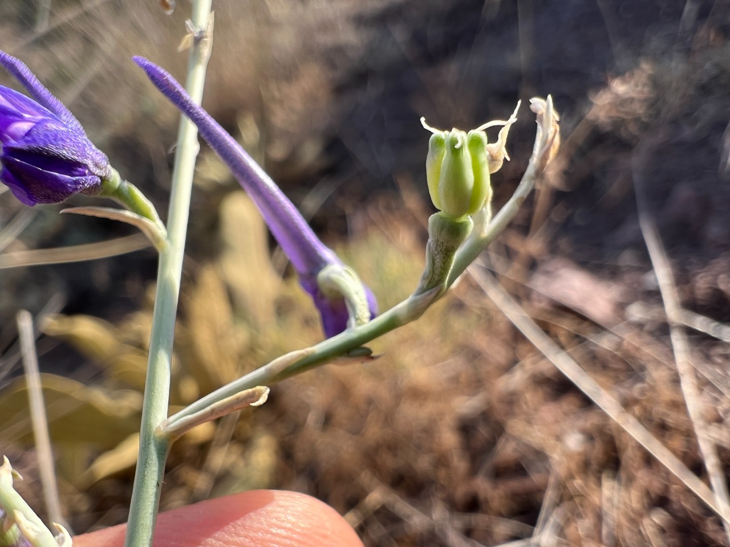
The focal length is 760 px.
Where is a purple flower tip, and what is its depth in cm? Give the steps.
Pixel: (266, 203)
Edge pixels: (143, 57), (370, 317)
Apparent span = √((370 − 143)² + (317 − 57)²) = 345 px
Actual span ≈ 2.2 cm
Distance from the camera = focal length × actual span ÷ apparent span = 760 × 2.2 ÷ 345 = 4.8 cm
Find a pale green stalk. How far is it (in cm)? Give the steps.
Pixel: (412, 302)
Edge pixels: (163, 434), (558, 133)
Apparent span = √((558 − 163)² + (434 − 133)²) = 497 px
Actual span ≈ 2.8 cm
Distance from the camera = focal length × actual span ÷ apparent span = 760 × 2.8 ÷ 497 = 4.3 cm
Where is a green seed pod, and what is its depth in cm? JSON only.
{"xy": [464, 166], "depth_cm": 3.8}
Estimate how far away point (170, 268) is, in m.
0.048
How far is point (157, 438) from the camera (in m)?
0.044
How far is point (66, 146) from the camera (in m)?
0.043
